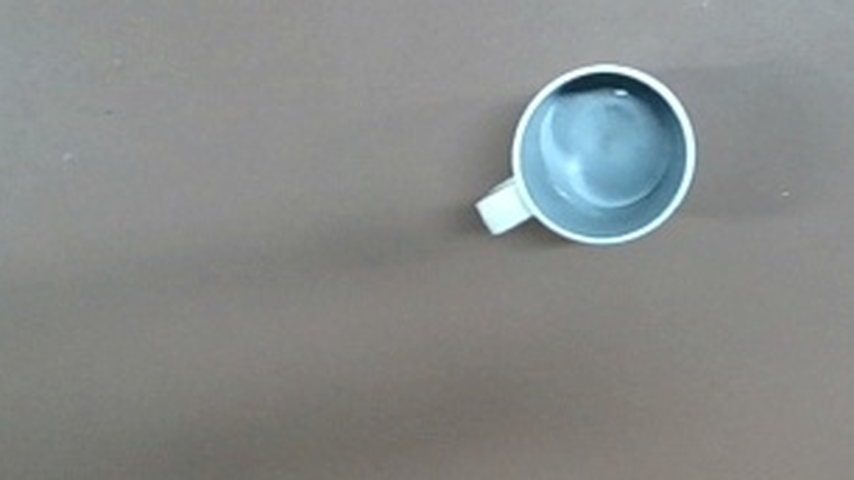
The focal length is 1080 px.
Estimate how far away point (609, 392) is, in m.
0.617
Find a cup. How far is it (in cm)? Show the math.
Position in the image: (607, 143)
Edges: (513, 144), (693, 165)
Size in the image = √((693 − 513)² + (165 − 144)²) = 181 px
Real size ≈ 9.4 cm
Distance from the camera = focal length × real size ÷ size in the image = 1080 × 9.4 ÷ 181 = 56.1 cm
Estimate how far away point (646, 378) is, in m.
0.614
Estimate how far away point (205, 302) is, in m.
0.619
